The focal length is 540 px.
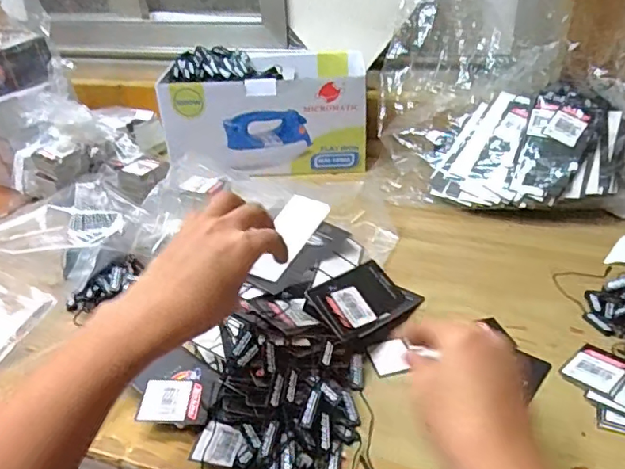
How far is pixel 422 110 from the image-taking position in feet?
2.35

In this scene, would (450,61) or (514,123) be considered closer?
(514,123)

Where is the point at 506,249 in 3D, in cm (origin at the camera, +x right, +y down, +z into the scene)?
(20.4, 1.5, 57.3)

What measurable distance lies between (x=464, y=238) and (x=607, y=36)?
0.31 meters

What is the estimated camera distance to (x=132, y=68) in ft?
3.67

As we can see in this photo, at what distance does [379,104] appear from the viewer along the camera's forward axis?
73.3 centimetres

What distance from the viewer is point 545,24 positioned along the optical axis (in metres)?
0.70

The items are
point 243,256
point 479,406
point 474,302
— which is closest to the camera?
point 479,406

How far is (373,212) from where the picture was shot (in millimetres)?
623

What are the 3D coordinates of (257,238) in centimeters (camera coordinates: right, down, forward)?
(-3.5, 0.3, 33.7)

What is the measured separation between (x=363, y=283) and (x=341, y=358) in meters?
0.09

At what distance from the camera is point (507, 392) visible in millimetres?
278

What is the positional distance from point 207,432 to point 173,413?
29 mm

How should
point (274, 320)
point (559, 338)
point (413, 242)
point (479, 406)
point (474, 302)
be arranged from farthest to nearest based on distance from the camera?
point (413, 242) → point (474, 302) → point (559, 338) → point (274, 320) → point (479, 406)

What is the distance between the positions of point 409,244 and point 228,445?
0.989 feet

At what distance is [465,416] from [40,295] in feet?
1.05

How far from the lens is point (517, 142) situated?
61.7 cm

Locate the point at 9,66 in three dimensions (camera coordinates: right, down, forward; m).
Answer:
(-0.390, -0.217, 0.693)

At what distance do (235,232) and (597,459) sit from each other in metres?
0.28

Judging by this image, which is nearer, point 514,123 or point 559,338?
point 559,338

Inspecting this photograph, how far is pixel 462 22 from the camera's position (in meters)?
0.72

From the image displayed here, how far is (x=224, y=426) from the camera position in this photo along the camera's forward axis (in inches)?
14.91

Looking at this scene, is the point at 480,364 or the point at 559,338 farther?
the point at 559,338
